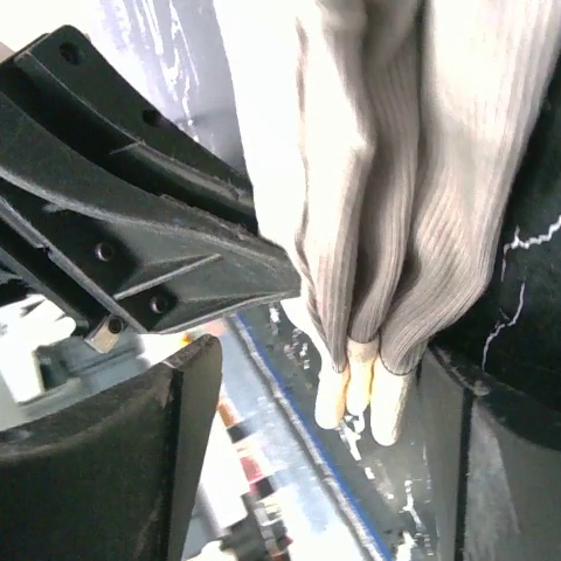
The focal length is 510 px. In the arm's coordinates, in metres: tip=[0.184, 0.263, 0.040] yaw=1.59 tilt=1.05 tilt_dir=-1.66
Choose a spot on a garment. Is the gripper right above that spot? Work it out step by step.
Garment: pixel (388, 88)
Spot straight below the gripper: (401, 307)
Error right in the image ≈ 0.005 m, after correcting for the viewing angle (in raw pixels, the point is left of the landing spot)
Error up in the image ≈ 0.075 m
Image right, in the arm's axes = (cos(yaw), sin(yaw)) = (cos(1.59), sin(1.59)) = (-0.019, 1.000)
Image up, in the arm's axes = (-sin(yaw), cos(yaw)) = (-1.000, -0.019)
Move = error right · image right + error up · image up = 0.005 · (-0.019, 1.000) + 0.075 · (-1.000, -0.019) = (-0.075, 0.004) m
Target = tip + move = (0.184, 0.263) + (-0.075, 0.004) = (0.109, 0.267) m
Length of the move = √((-0.075)² + 0.004²) = 0.075 m
Lined up (within 0.02 m)? 0.075 ≥ 0.02, so no
